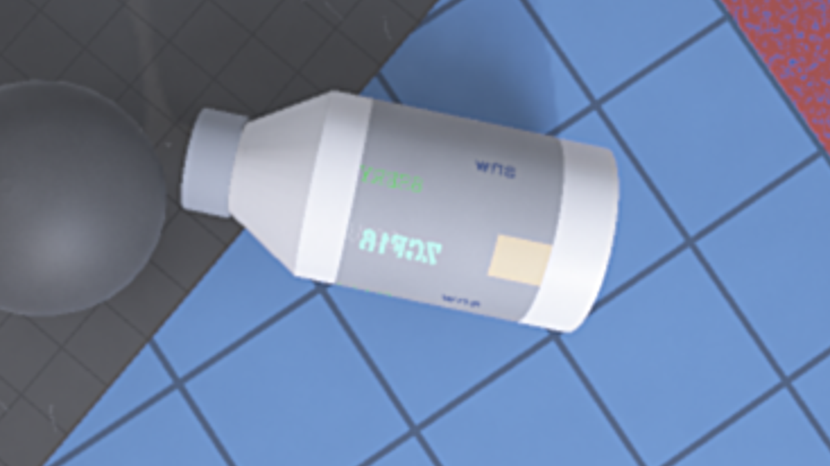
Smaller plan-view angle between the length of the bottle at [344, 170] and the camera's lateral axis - 11°
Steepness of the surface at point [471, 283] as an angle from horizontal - 48°
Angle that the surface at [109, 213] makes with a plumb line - 42°
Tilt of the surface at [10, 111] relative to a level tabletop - 38°
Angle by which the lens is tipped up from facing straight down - 7°
